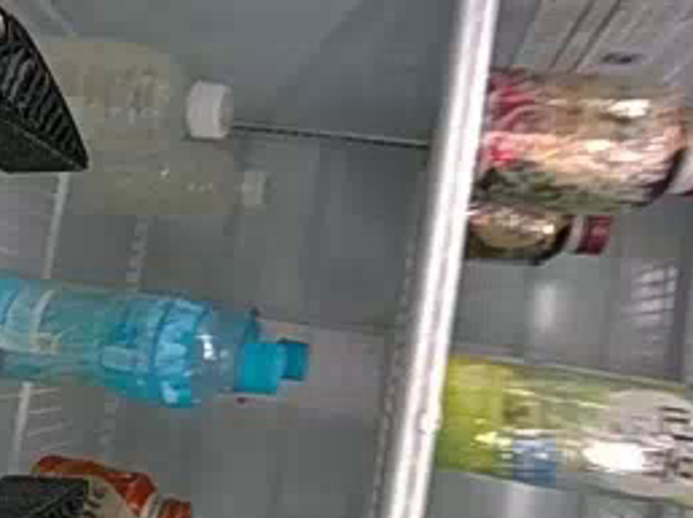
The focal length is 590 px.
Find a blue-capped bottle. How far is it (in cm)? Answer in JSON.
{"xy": [170, 350], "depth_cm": 31.4}
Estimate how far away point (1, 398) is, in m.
0.427
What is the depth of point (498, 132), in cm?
26.6
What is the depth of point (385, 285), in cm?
59.5
